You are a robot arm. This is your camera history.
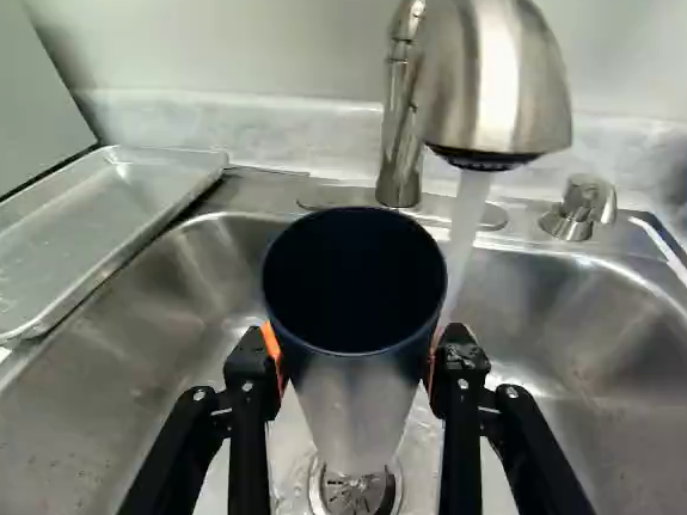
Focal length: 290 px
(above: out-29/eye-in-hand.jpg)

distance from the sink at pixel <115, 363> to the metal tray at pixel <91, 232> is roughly 16 centimetres
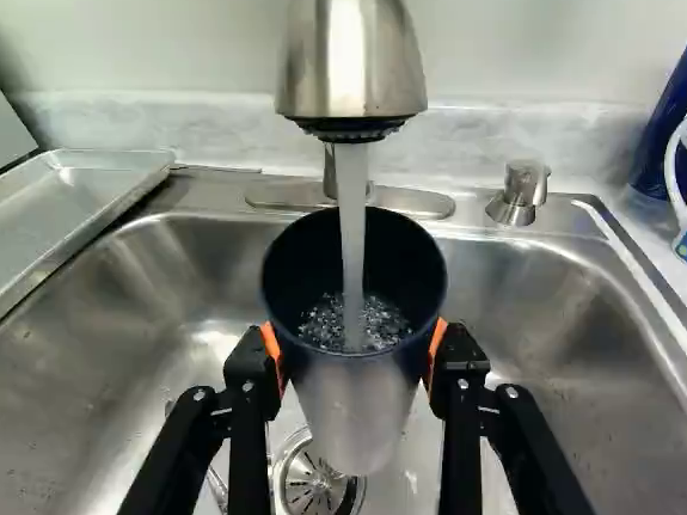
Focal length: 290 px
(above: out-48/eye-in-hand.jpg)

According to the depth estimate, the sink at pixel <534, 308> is 32 centimetres from the camera.
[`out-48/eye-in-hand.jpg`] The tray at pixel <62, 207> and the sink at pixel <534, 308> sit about 60 centimetres from each other.
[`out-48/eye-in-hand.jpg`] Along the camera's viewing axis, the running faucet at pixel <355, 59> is 8 centimetres out.
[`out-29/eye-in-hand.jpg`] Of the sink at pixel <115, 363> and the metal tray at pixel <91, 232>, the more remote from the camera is the metal tray.
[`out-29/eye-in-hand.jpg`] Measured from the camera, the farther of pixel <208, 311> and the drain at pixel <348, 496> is pixel <208, 311>.
